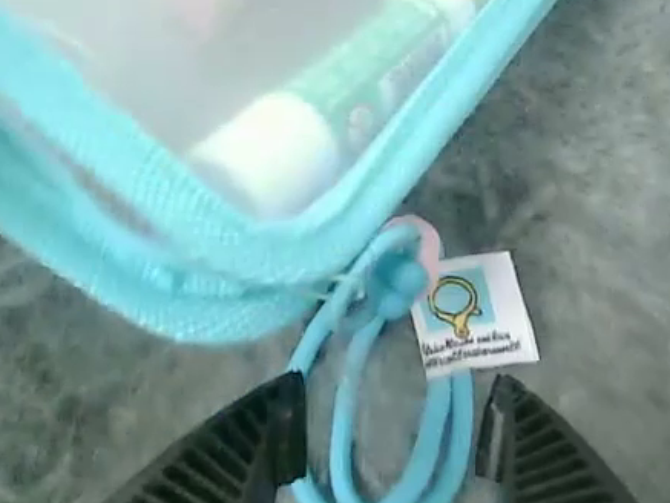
* **the spot at (650, 62) depth estimate:** 20.7 cm
* **farther from lens, the spot at (614, 408) or the spot at (572, 57):** the spot at (572, 57)
* **distance from camera to the spot at (606, 123):** 20.2 cm
* **the spot at (407, 290) range from camera:** 17.8 cm
